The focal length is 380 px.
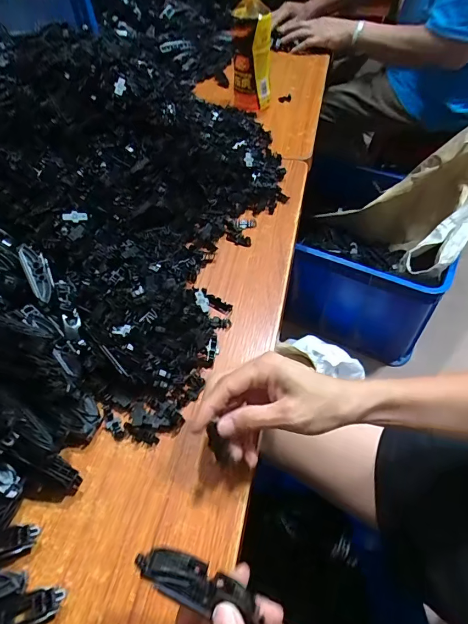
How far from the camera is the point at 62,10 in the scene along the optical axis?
0.730 meters

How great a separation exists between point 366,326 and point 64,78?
2.762ft

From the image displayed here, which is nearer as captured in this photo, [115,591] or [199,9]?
[115,591]

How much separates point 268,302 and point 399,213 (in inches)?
32.95

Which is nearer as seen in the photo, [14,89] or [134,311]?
[134,311]

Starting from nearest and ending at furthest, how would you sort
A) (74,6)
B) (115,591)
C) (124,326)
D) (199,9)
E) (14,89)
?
1. (115,591)
2. (124,326)
3. (14,89)
4. (74,6)
5. (199,9)

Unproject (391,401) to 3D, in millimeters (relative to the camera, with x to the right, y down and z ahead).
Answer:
(127, 71, 310)

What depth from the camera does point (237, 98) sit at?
71.3 cm

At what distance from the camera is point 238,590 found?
0.229 m

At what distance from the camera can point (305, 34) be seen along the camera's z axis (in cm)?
82.2

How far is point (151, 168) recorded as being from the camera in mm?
483

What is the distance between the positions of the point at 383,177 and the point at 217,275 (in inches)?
31.64

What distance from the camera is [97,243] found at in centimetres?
42.7

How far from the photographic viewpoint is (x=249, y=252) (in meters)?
0.483

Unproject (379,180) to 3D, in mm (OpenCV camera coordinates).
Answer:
(408, -367, 1063)

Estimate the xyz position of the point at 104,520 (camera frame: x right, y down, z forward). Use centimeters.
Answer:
(-10.3, 16.5, 31.0)

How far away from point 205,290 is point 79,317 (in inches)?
5.37

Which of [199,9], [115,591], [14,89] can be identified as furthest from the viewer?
[199,9]

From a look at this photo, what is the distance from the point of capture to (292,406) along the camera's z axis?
28.1 cm

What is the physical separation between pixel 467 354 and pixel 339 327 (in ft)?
1.286

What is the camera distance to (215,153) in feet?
1.771

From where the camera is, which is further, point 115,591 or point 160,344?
point 160,344

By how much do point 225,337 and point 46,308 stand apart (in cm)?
18.4
